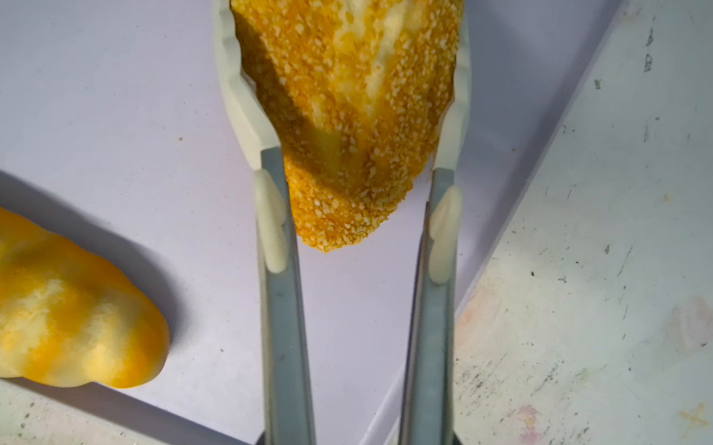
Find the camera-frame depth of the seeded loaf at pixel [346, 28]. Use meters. It's roughly 0.118 m from the lens.
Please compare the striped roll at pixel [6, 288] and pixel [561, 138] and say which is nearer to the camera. The striped roll at pixel [6, 288] is closer to the camera.
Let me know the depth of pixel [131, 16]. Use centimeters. It's 17.3 cm away.
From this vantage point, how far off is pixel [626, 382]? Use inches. 9.7 in.
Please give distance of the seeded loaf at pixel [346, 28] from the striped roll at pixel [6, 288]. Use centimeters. Somewhere around 16.3 cm.
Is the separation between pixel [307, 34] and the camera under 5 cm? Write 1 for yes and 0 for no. 0
